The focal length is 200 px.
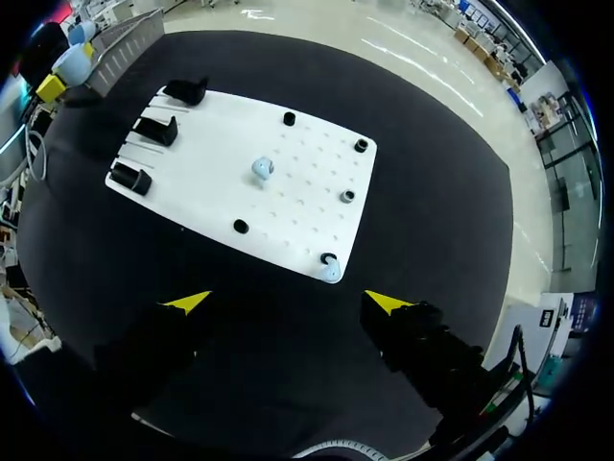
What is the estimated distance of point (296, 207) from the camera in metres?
0.186

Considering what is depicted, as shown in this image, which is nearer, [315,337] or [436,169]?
[315,337]

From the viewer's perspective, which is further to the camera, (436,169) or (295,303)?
(436,169)

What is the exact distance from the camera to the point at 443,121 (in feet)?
0.777

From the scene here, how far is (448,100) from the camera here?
0.243 metres

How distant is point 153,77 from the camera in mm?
198

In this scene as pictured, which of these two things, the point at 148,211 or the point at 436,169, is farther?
the point at 436,169

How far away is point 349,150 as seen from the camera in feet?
0.660

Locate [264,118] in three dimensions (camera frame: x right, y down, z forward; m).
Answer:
(-0.034, -0.114, 0.197)

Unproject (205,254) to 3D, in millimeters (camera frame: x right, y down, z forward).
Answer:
(-83, 27, 173)

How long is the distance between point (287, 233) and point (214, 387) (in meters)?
0.185

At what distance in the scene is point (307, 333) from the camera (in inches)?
6.74

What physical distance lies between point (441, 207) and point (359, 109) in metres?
0.161

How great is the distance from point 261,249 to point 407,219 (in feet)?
0.513

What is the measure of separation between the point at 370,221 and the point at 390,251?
0.038m

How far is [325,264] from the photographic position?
17.9 cm

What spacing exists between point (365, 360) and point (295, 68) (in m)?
0.369

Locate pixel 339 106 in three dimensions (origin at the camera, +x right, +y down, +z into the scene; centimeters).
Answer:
(5.3, -14.4, 21.4)

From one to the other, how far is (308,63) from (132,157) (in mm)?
264

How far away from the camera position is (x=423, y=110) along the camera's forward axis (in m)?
0.233

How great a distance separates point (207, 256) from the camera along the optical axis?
0.173 meters
